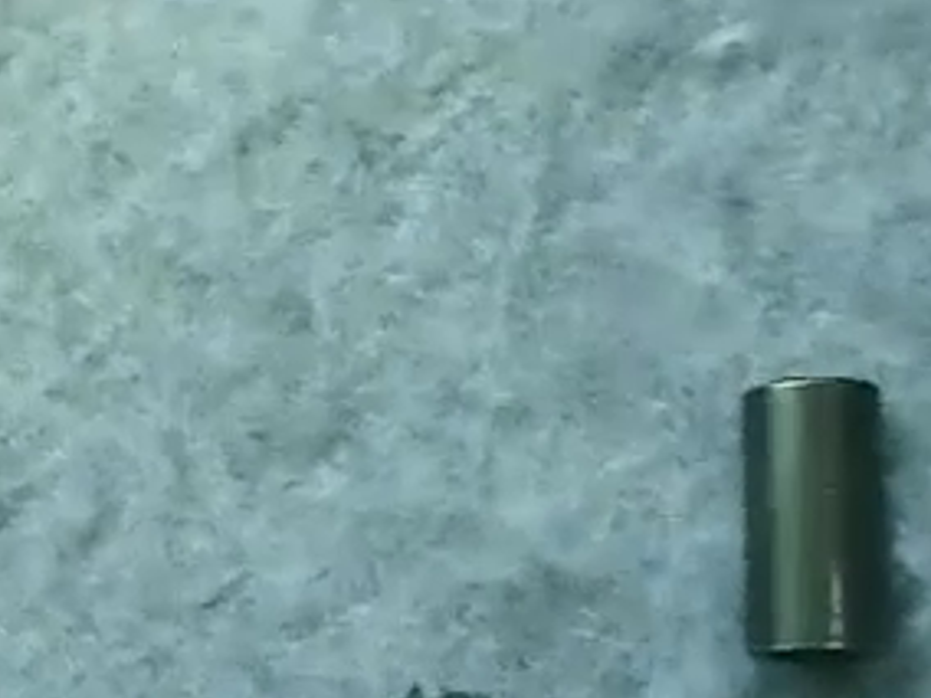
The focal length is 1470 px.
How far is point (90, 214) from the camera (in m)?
0.244
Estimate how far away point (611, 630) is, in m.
0.207
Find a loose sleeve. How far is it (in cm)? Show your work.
Position in the image: (814, 516)
Edges: (813, 377), (819, 649)
Size in pixels = sqrt((819 - 813)**2 + (649 - 377)**2) = 272 px
Actual size ~ 3.4 cm
Distance from the camera = focal length * actual size / size in pixels = 1470 * 3.4 / 272 = 18.4 cm
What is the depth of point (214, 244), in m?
0.235
